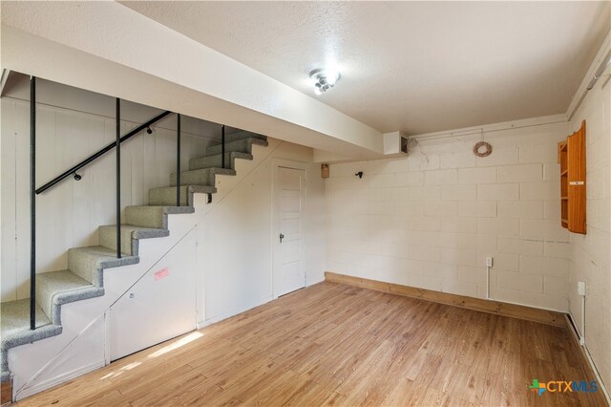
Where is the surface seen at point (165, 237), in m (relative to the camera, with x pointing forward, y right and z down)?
(2.76, -1.43, 0.35)

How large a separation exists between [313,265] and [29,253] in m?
3.56

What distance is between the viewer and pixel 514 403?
1.89 meters

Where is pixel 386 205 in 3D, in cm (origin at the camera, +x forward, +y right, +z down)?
(431, 129, 4)

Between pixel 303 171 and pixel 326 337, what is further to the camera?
pixel 303 171

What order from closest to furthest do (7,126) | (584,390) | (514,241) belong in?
(584,390)
(7,126)
(514,241)

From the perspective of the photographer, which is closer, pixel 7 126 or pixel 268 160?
pixel 7 126

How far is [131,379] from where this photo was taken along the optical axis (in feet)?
7.04

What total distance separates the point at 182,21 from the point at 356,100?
64.6 inches

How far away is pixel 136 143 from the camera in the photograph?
10.7 ft

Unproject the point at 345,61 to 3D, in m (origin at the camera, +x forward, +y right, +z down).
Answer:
(1.90, 0.28, -1.00)

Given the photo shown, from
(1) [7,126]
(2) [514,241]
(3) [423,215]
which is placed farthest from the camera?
(3) [423,215]

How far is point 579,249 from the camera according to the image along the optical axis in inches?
99.2

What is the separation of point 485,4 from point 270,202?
3.09m

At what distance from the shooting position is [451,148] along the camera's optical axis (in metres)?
3.74

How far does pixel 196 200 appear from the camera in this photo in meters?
3.03

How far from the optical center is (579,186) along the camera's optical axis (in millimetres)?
2260

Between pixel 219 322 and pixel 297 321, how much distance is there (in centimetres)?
93

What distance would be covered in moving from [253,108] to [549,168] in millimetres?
3410

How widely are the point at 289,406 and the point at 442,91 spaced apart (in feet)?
9.19

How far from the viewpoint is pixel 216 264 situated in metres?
3.22

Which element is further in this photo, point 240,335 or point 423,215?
point 423,215

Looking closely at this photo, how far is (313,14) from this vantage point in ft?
4.68
